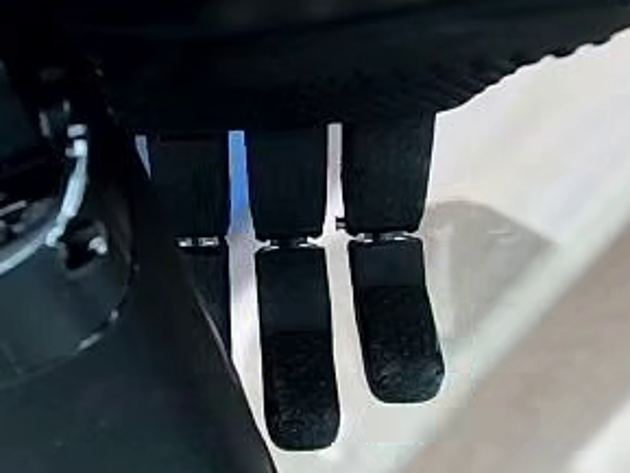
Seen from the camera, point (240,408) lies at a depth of 7.5 centimeters.
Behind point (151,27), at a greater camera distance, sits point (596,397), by 47.8 centimeters.
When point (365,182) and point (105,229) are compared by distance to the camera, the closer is point (105,229).
